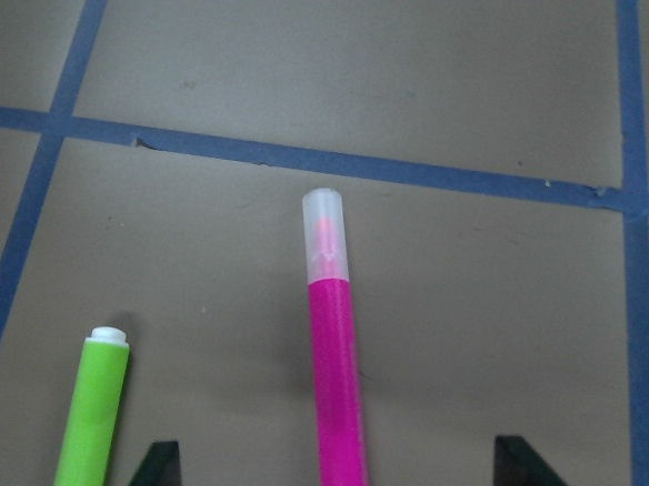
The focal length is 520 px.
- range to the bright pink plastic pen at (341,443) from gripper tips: 0.011 metres
